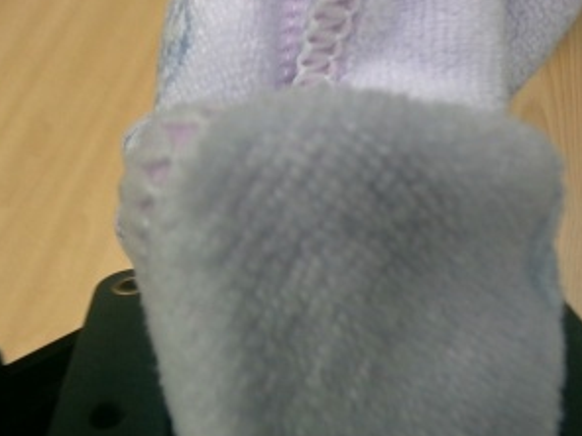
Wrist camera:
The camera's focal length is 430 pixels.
From the camera's viewpoint, the farther of the surface at (567, 169) and the surface at (73, 215) is the surface at (73, 215).
From where the picture was taken, the surface at (22, 187) is about 271 millimeters away.
The distance from the camera to the surface at (105, 224) is 249 millimeters.
